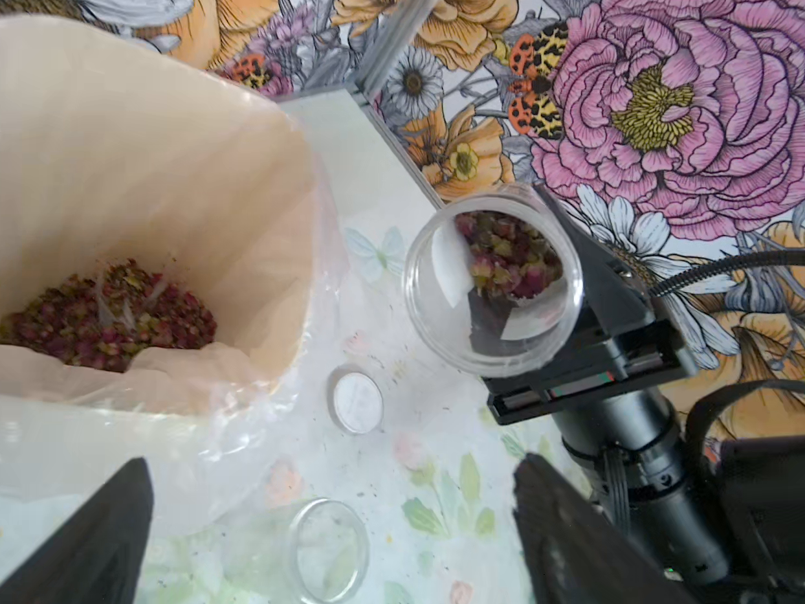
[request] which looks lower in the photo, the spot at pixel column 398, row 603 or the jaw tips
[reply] the spot at pixel column 398, row 603
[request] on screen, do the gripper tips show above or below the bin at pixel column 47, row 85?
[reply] below
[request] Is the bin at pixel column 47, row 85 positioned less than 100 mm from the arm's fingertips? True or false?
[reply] false
